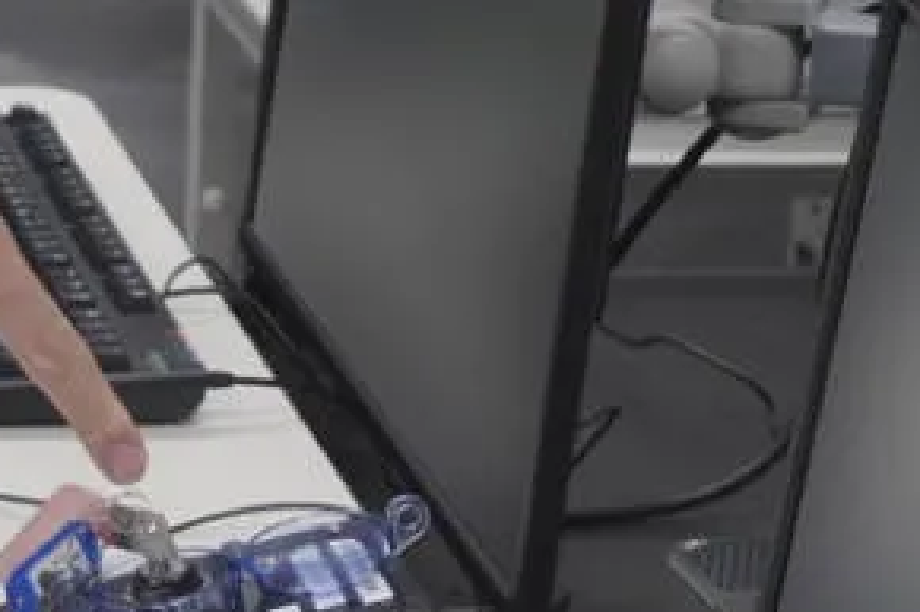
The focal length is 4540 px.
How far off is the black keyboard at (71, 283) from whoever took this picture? 211.2 cm.
